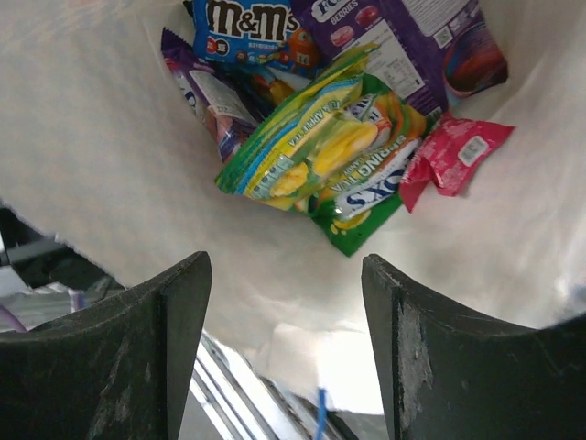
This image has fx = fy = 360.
In a horizontally flipped copy of this photo, which side of the small red packet located at (x=449, y=158) would the blue packet located at (x=244, y=31) be on: right or left?
Right
If the blue packet located at (x=244, y=31) is nudged a bit to the right in the camera view, does the horizontal gap between it and the small red packet located at (x=449, y=158) shrink?
Yes
Would an arrow drawn from the gripper pointing away from the purple packet located at (x=216, y=103) aim to the right or left?
Right
